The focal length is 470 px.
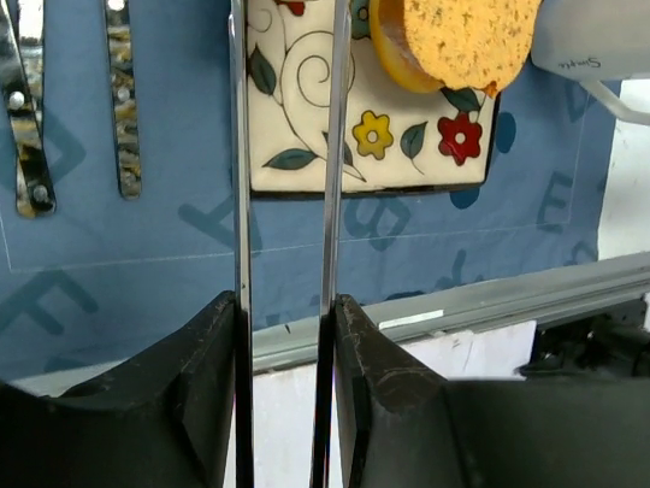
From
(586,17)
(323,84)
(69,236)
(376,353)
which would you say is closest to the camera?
(376,353)

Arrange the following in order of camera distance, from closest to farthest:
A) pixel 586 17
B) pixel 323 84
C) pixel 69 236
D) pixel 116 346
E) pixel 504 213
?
pixel 69 236
pixel 116 346
pixel 323 84
pixel 586 17
pixel 504 213

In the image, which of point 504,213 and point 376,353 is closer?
point 376,353

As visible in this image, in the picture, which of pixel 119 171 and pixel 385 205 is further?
pixel 385 205

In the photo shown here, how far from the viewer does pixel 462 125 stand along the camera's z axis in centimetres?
37.3

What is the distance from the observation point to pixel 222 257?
30.7 cm

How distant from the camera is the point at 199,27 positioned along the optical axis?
269 mm

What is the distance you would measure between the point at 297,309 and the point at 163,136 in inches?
6.01

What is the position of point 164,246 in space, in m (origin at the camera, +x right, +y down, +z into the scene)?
(-0.099, 0.002, 0.287)

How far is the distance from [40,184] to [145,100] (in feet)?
0.239

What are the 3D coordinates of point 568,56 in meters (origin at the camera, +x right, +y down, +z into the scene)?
(0.188, -0.145, 0.371)

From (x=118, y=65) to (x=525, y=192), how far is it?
35.7 centimetres

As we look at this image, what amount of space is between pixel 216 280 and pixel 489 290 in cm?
26.6

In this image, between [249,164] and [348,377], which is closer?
[348,377]

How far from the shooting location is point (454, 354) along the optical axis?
17.43 inches

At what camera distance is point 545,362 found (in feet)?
1.702

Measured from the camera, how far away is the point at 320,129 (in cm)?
31.4

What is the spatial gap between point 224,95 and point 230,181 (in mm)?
52

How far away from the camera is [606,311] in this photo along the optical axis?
557mm

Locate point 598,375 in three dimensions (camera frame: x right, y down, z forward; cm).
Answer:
(30.4, 14.6, 53.3)

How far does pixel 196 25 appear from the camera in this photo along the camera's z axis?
269 mm

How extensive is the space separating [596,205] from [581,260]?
2.35 inches

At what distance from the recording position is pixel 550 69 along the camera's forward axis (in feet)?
1.307
